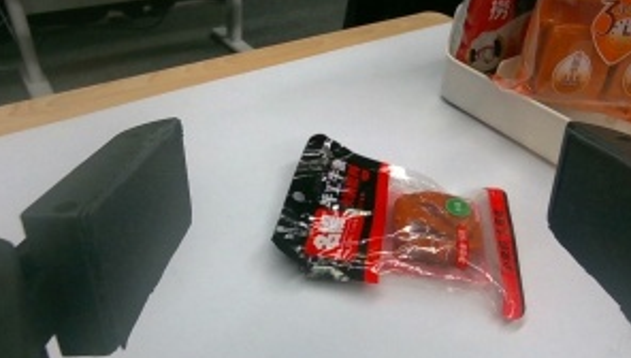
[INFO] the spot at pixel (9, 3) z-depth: 1.388 meters
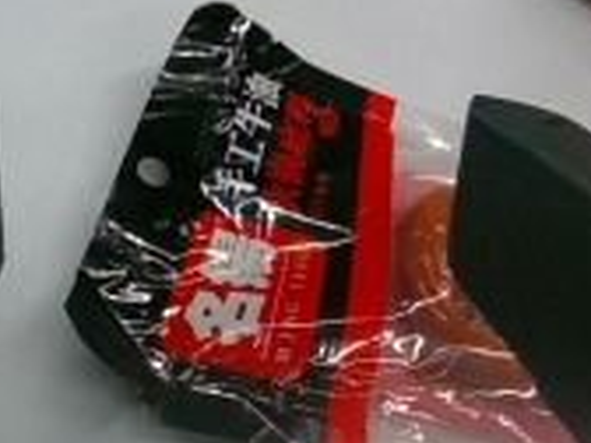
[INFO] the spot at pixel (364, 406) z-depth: 0.164 meters
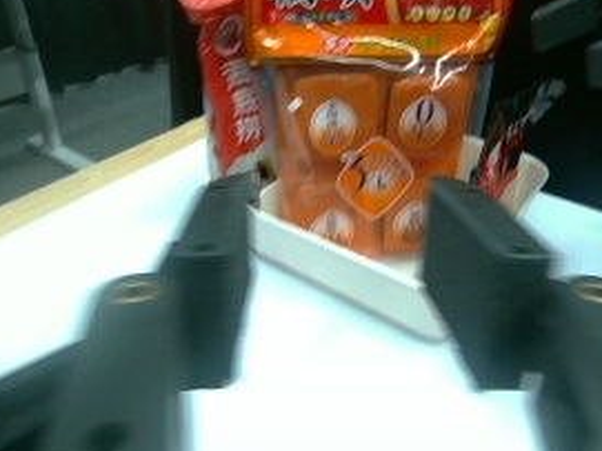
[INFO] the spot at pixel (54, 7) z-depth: 2.092 meters
